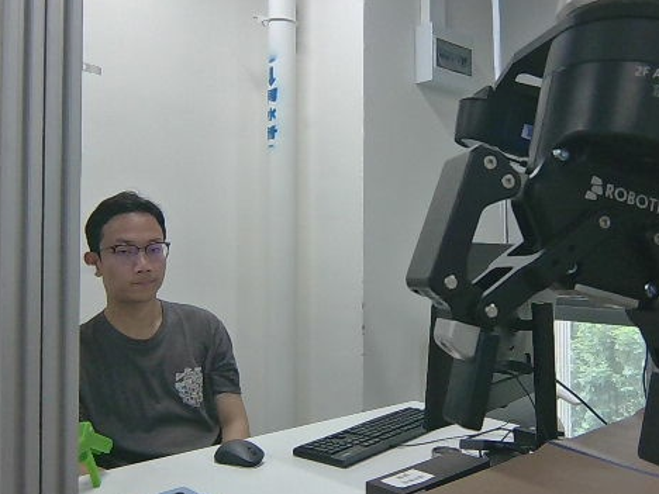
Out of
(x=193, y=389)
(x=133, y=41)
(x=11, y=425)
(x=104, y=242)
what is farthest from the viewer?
(x=133, y=41)

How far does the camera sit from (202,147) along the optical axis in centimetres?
286.6

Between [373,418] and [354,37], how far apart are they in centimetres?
161.1

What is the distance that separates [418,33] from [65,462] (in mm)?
2542

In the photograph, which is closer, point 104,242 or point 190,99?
point 104,242

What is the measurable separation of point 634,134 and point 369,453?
123.3 centimetres

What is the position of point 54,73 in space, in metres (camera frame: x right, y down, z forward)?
(-0.235, -0.148, 0.574)

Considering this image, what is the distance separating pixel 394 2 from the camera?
2706 mm

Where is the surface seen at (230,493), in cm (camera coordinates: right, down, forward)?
(-17.4, 43.4, 117.2)

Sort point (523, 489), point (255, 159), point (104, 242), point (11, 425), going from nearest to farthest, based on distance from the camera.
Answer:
point (11, 425), point (523, 489), point (104, 242), point (255, 159)

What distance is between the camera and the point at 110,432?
5.107 ft

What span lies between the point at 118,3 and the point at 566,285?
108.52 inches

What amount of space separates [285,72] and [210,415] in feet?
5.105

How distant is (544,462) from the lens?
99.6cm

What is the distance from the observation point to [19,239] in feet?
1.829

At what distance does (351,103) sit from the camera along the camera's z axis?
2614 mm

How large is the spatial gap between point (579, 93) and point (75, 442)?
1.675 ft

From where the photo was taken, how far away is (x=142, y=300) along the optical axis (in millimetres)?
1572

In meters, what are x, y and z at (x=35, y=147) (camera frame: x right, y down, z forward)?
(-0.245, -0.084, 0.563)

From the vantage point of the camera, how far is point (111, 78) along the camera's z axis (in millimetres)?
2623

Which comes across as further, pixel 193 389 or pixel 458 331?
pixel 193 389

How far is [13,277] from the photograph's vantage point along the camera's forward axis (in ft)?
1.813

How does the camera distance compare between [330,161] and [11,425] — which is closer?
[11,425]
